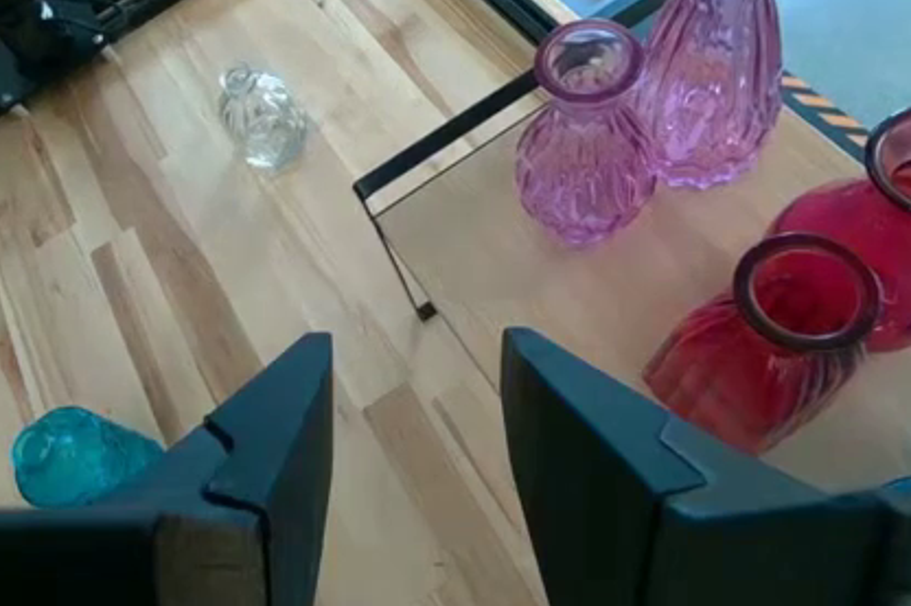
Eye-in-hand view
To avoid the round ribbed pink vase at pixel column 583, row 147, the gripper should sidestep left.
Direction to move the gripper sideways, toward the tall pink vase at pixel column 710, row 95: right.
